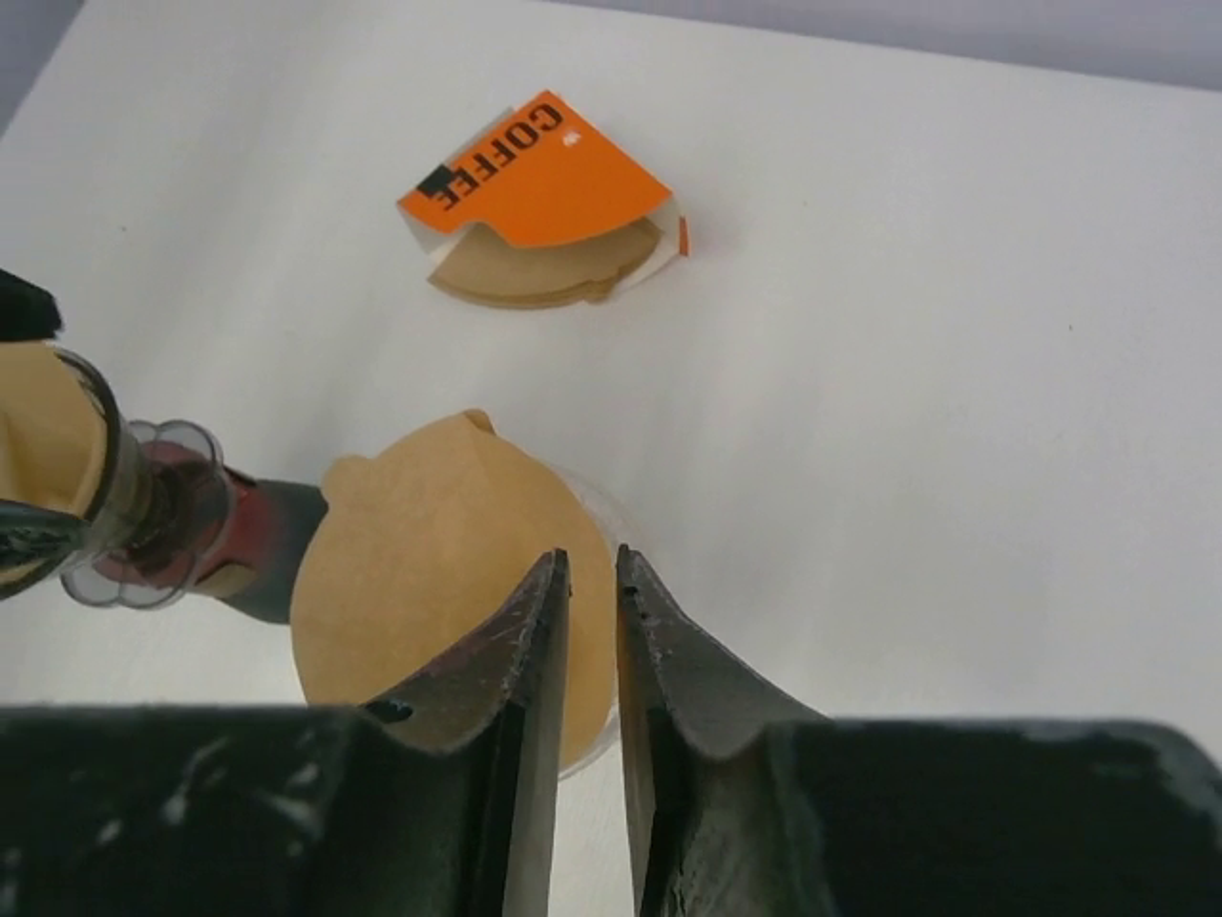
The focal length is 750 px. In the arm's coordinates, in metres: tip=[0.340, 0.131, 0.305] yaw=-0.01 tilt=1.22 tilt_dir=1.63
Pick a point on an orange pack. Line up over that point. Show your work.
Orange pack: at (541, 218)
Going straight down, the gripper lands at: (689, 670)
Offset right in the image: about -0.078 m
Offset up in the image: about 0.259 m
Image right, in the arm's axes = (cos(yaw), sin(yaw)) = (cos(-0.01), sin(-0.01)) = (1.000, -0.010)
Image up, in the arm's axes = (-sin(yaw), cos(yaw)) = (0.010, 1.000)
Move = offset right * image right + offset up * image up = -0.078 * (1.000, -0.010) + 0.259 * (0.010, 1.000) = (-0.075, 0.260) m
Goal = tip + move = (0.340, 0.131) + (-0.075, 0.260) = (0.265, 0.391) m
Distance to move = sqrt((-0.075)^2 + 0.260^2) = 0.271 m
Already lined up (within 0.02 m)? 0.271 >= 0.02, so no
